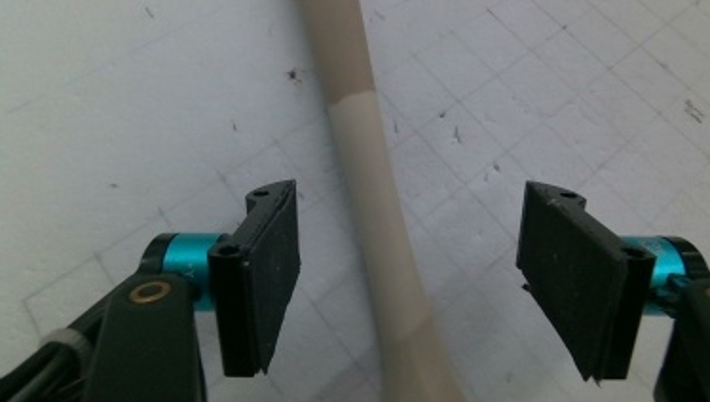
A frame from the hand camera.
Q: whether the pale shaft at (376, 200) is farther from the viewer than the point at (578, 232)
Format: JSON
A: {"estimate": true}
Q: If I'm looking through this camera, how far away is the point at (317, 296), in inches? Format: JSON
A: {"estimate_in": 4.4}
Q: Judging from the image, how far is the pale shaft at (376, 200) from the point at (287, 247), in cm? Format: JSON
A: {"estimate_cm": 4.4}
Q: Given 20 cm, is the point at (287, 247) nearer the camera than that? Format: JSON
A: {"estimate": true}
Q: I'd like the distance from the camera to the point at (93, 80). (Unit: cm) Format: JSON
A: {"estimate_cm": 13.2}
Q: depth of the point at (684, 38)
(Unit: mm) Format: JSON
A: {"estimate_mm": 156}
